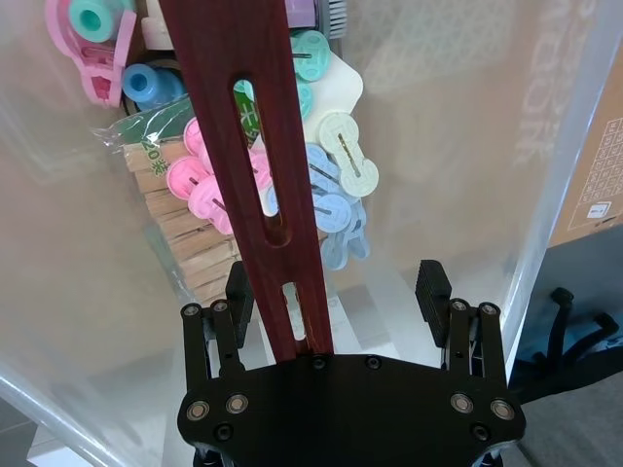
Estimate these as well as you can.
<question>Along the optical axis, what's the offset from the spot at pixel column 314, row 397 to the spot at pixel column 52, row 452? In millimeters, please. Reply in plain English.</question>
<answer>The gap is 236 mm.</answer>
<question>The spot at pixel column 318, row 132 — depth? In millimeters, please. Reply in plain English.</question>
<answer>Close to 231 mm.</answer>
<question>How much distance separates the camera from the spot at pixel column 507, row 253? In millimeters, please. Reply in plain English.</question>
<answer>382 mm from the camera.</answer>
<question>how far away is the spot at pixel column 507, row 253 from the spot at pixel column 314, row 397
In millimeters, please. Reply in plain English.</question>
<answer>Estimated: 336 mm.</answer>
